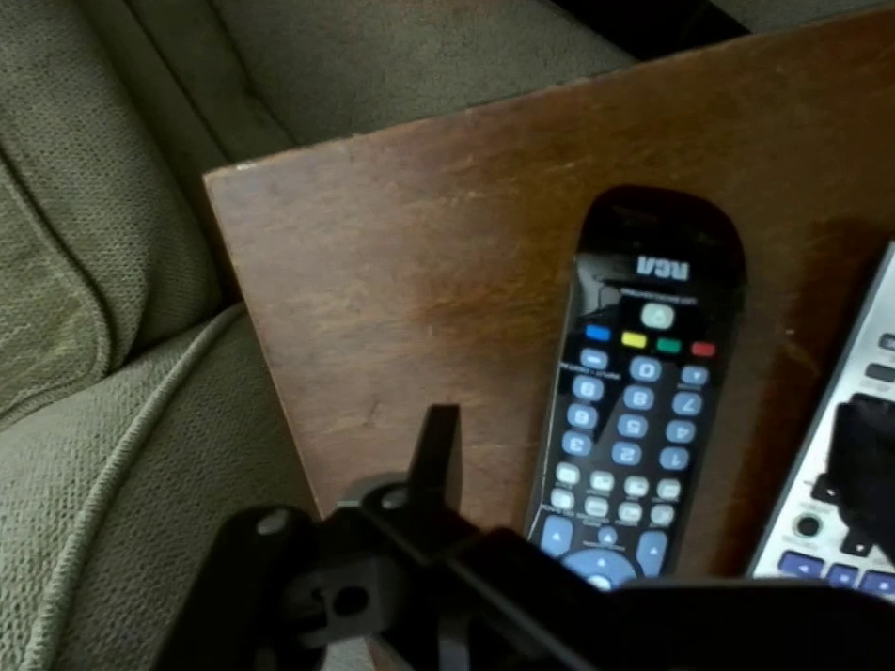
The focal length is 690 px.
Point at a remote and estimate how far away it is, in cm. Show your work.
Location: (659, 260)
Opposite edges: (555, 370), (714, 409)
Span in the image = √((714 − 555)² + (409 − 370)²) = 164 px
Physical span ≈ 4.7 cm
Distance from the camera = focal length × physical span ÷ span in the image = 690 × 4.7 ÷ 164 = 19.8 cm
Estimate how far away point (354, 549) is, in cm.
11.0
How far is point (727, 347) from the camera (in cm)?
19.2
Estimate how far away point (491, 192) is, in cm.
20.7
